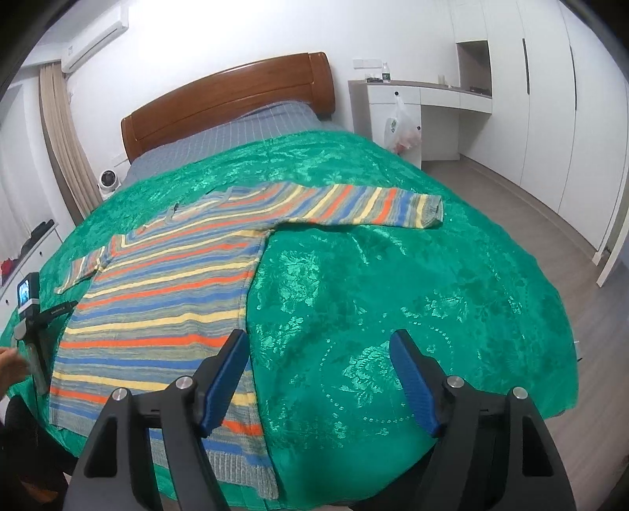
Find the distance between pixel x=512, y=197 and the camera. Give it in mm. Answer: approximately 1363 millimetres
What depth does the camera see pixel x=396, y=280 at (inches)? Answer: approximately 9 inches
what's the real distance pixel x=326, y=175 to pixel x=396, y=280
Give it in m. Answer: approximately 0.31 metres
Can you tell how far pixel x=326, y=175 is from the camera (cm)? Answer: approximately 46 centimetres
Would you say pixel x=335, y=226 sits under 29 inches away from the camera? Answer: yes
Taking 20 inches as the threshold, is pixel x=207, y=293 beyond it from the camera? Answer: no
